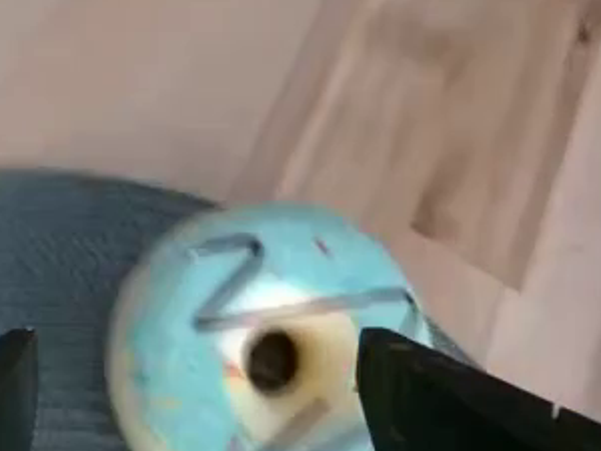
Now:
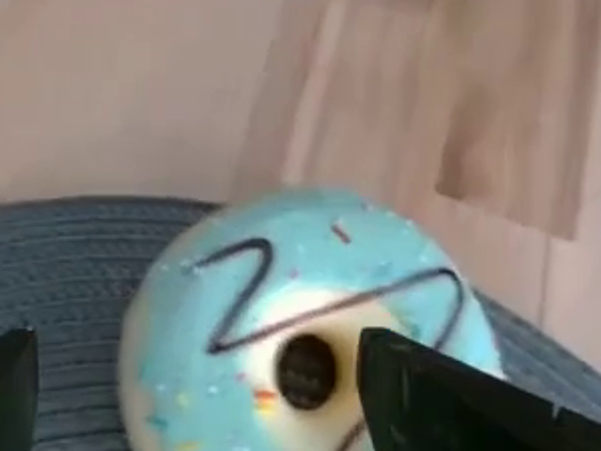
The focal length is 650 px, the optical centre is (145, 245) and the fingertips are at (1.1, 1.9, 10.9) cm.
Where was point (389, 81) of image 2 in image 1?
[387, 123]
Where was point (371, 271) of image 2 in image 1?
[342, 283]
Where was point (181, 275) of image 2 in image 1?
[179, 256]
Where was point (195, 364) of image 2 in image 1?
[179, 336]
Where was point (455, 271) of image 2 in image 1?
[414, 298]
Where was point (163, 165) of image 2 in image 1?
[173, 159]
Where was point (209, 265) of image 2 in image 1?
[204, 253]
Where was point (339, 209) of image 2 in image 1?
[324, 227]
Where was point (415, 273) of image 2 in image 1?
[379, 292]
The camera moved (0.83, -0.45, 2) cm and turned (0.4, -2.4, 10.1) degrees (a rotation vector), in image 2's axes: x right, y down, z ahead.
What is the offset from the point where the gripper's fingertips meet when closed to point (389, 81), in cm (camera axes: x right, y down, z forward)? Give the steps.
In image 1: (387, 123)
Lens distortion: small
With the camera's turn undone = (387, 123) rotated by (-0.4, 2.4, -10.1) degrees = (393, 82)
Parallax in x = 393 - 389 = 4 px, too small to triangulate
Depth by eye ≈ 20.2 cm
Right of the camera = (x - centre x) · depth / focal length = (389 - 145) · 20.2 / 650 = 7.6 cm
Down from the camera = (y - centre y) · depth / focal length = (81 - 245) · 20.2 / 650 = -5.1 cm
Offset = (right, down, depth) - fingertips = (7.6, -5.1, 20.2) - (1.1, 1.9, 10.9) = (6.5, -7.0, 9.3) cm
Is that point where the fingertips would close? no
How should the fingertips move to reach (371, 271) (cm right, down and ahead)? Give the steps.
In image 1: (342, 283)
Lens distortion: small
With the camera's turn undone = (342, 283) rotated by (-0.4, 2.4, -10.1) degrees = (376, 250)
Parallax in y = 250 - 271 = -21 px
Pixels from centre = 250 - 245 = 5 px
Depth = (focal length · move down - pixels from centre · move ahead) / parallax = (650 · (-0.45) - 5 · 2) / (-21) = (-292.5 - 10) / (-21) = -302.5 / (-21) = 14.4 cm
Right of the camera = (x - centre x) · depth / focal length = (371 - 145) · 14.4 / 650 = 5.0 cm
Down from the camera = (y - centre y) · depth / focal length = (271 - 245) · 14.4 / 650 = 0.6 cm
Offset = (right, down, depth) - fingertips = (5.0, 0.6, 14.4) - (1.1, 1.9, 10.9) = (3.9, -1.3, 3.5) cm
Is that point where the fingertips would close? no
